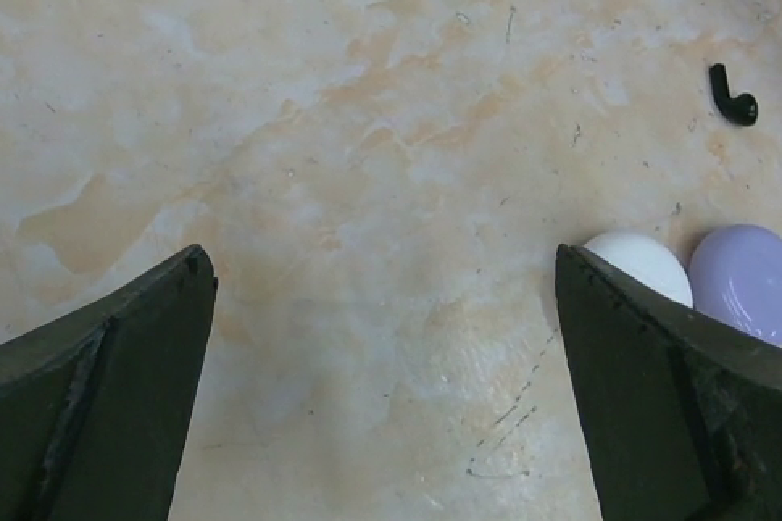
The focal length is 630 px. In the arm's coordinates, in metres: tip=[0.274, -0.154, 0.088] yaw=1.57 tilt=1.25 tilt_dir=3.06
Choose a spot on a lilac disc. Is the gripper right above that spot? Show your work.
Lilac disc: at (748, 278)
Where the gripper would land: (337, 314)
Gap right in the picture ≈ 0.158 m
Gap up in the picture ≈ 0.017 m
Picture right, in the arm's axes = (cos(yaw), sin(yaw)) = (cos(1.57), sin(1.57)) = (0.001, 1.000)
Picture up, in the arm's axes = (-sin(yaw), cos(yaw)) = (-1.000, 0.001)
Move = gap right × picture right + gap up × picture up = 0.158 × (0.001, 1.000) + 0.017 × (-1.000, 0.001) = (-0.017, 0.158) m
Goal = tip + move = (0.274, -0.154) + (-0.017, 0.158) = (0.257, 0.004) m
Distance to move = √((-0.017)² + 0.158²) = 0.159 m
Lined up (within 0.02 m)? 0.159 ≥ 0.02, so no
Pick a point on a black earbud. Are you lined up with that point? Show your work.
Black earbud: at (737, 108)
Where the gripper would land: (337, 314)
Gap right in the picture ≈ 0.180 m
Gap up in the picture ≈ 0.098 m
Picture right, in the arm's axes = (cos(yaw), sin(yaw)) = (cos(1.57), sin(1.57)) = (0.001, 1.000)
Picture up, in the arm's axes = (-sin(yaw), cos(yaw)) = (-1.000, 0.001)
Move = gap right × picture right + gap up × picture up = 0.180 × (0.001, 1.000) + 0.098 × (-1.000, 0.001) = (-0.098, 0.180) m
Goal = tip + move = (0.274, -0.154) + (-0.098, 0.180) = (0.176, 0.026) m
Distance to move = √((-0.098)² + 0.180²) = 0.205 m
Lined up (within 0.02 m)? 0.205 ≥ 0.02, so no
